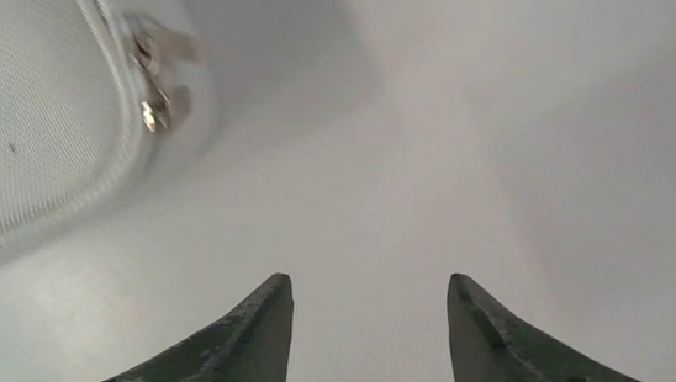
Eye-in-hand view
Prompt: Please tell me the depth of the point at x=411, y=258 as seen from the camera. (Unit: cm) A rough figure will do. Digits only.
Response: 27

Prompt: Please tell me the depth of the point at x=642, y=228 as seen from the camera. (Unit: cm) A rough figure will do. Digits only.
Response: 27

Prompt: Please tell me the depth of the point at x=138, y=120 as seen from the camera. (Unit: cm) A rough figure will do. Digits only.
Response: 17

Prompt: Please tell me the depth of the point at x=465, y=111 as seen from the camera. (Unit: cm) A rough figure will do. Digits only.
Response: 26

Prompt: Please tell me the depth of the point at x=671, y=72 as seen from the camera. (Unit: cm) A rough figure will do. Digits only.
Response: 26

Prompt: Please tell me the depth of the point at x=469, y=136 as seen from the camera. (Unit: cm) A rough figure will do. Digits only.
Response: 26

